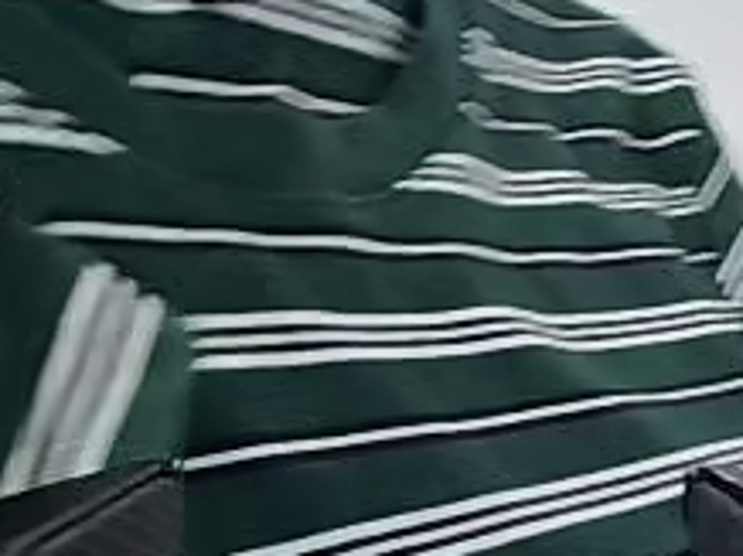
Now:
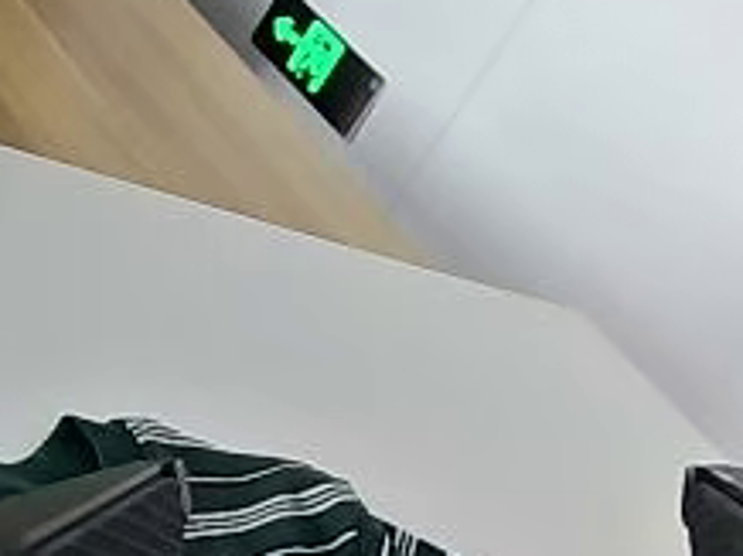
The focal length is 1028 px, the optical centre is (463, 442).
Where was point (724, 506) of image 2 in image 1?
on the gripper
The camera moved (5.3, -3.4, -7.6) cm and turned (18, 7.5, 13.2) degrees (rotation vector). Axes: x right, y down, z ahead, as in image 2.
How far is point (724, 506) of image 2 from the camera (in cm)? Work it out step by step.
Match in image 1: it moves with the camera, so can't triangulate
Depth ≈ 9.1 cm
